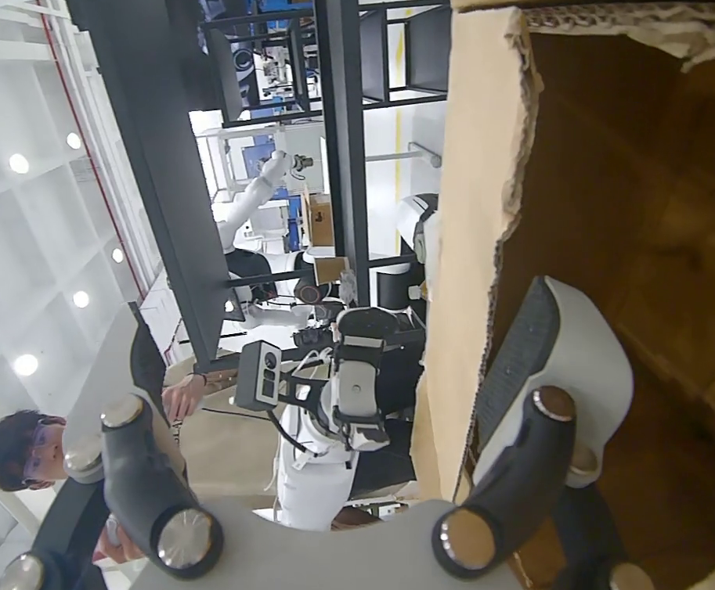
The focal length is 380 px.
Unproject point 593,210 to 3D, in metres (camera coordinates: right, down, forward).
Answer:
(0.139, -0.049, 0.220)

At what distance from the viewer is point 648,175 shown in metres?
0.215

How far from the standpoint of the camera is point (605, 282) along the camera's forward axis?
0.250 meters

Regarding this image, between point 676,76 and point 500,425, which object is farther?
point 676,76

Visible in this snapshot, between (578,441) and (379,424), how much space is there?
0.953 ft

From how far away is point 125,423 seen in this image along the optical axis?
0.077 metres

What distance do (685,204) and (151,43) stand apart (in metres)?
0.764

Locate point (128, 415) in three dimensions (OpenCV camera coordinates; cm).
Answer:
(-4.7, 2.5, 7.8)

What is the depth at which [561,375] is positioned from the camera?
8.0cm

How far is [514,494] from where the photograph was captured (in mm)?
67

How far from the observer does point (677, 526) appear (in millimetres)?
198

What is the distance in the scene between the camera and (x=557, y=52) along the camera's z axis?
16.8cm

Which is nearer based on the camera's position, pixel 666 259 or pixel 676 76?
pixel 676 76

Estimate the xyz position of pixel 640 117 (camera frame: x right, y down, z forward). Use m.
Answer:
(0.155, -0.095, 0.195)

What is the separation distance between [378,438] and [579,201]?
235 millimetres

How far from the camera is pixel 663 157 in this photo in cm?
20.9

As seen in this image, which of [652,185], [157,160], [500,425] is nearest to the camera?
[500,425]

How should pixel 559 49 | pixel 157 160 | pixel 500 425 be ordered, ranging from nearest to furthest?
pixel 500 425
pixel 559 49
pixel 157 160

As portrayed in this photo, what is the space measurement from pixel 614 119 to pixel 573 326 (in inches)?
6.89

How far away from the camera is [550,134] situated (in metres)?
0.192

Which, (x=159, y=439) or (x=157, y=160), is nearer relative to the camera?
(x=159, y=439)

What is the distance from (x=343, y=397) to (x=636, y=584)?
12.47 inches

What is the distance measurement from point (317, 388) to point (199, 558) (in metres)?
0.375
